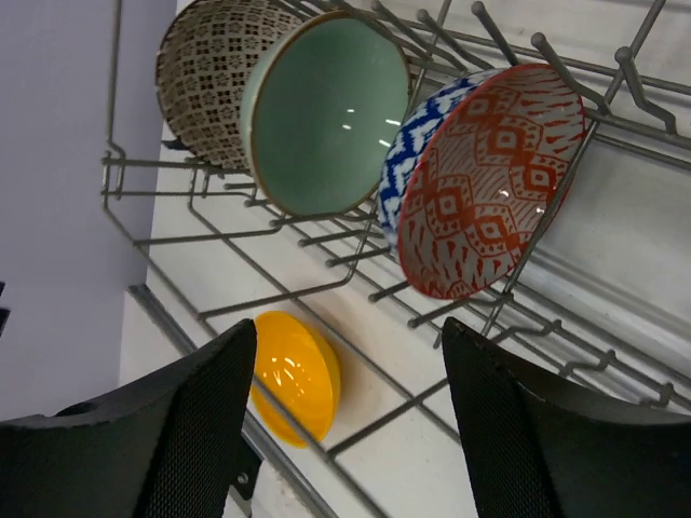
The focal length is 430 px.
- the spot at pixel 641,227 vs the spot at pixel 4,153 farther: spot at pixel 4,153
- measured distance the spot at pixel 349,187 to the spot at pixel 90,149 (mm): 477
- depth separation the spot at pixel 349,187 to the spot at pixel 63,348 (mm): 412
